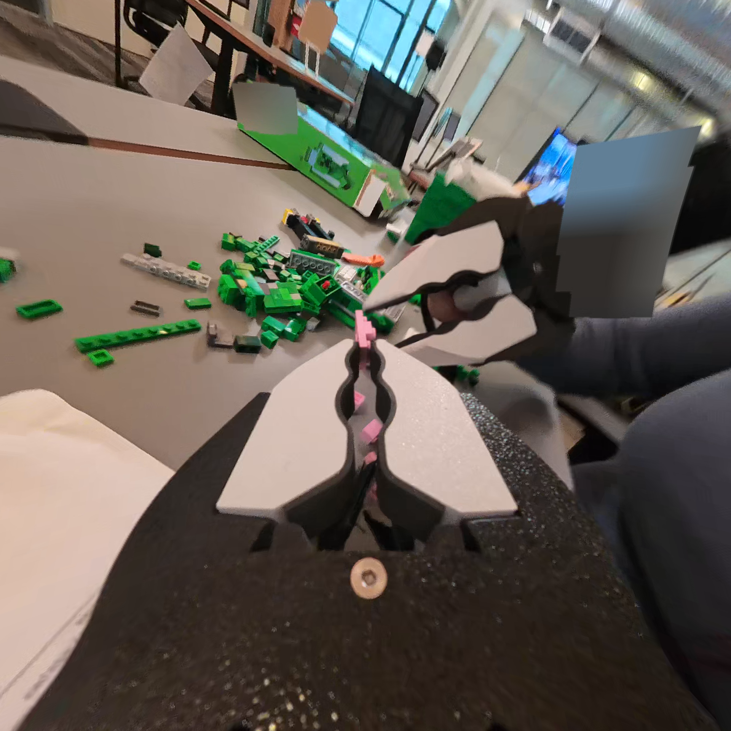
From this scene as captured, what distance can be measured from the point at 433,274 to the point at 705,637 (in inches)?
10.04

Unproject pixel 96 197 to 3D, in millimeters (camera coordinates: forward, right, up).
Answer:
(251, -220, 137)

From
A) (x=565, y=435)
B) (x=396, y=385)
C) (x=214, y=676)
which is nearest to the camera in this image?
(x=214, y=676)

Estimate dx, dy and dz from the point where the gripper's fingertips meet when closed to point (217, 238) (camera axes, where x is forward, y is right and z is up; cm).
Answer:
(15.4, -14.4, 11.5)

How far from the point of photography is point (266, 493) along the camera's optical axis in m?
0.067

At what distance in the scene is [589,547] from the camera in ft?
0.190

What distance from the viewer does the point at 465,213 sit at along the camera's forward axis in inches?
6.66

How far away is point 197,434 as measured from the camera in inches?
6.38

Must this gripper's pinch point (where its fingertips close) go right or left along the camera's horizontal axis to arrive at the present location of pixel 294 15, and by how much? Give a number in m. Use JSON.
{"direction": "left", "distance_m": 0.629}

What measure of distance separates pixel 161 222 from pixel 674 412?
0.454 metres

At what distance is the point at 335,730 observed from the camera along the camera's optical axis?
0.120 feet

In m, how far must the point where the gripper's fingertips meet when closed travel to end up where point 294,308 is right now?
0.136

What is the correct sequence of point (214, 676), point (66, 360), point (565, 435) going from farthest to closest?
point (565, 435) > point (66, 360) > point (214, 676)

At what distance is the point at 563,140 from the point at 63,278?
6.442 m

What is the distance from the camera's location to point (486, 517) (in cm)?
6.3

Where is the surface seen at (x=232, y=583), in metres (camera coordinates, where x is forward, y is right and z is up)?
(0.049, -0.021, -0.035)

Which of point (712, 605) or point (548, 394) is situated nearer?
point (712, 605)

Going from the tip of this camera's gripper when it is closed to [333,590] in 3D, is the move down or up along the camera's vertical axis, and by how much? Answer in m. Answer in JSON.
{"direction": "down", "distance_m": 0.044}

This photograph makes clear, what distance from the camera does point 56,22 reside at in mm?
2575

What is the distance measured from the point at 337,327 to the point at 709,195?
24.1cm

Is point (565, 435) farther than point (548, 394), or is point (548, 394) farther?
point (565, 435)

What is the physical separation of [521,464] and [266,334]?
19.6cm

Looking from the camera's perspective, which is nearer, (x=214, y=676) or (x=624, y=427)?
(x=214, y=676)

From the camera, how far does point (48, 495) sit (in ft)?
0.374

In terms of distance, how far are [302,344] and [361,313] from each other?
11.9 cm

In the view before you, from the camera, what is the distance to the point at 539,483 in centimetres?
6.9

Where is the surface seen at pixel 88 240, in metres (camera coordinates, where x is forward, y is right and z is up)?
(0.216, -0.195, 0.088)
